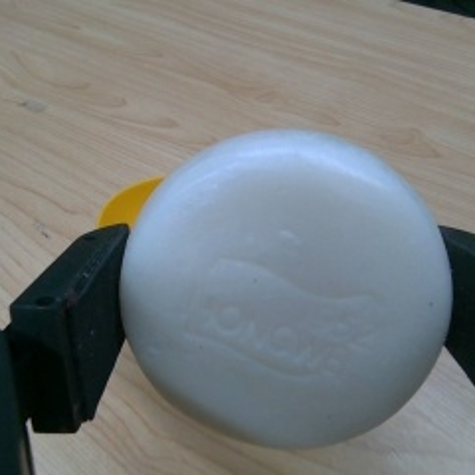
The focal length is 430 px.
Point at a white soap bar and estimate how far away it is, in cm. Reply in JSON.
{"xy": [285, 274], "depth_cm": 7.8}
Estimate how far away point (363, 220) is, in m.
0.077
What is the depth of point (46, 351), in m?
0.066
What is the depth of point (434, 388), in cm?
18.7
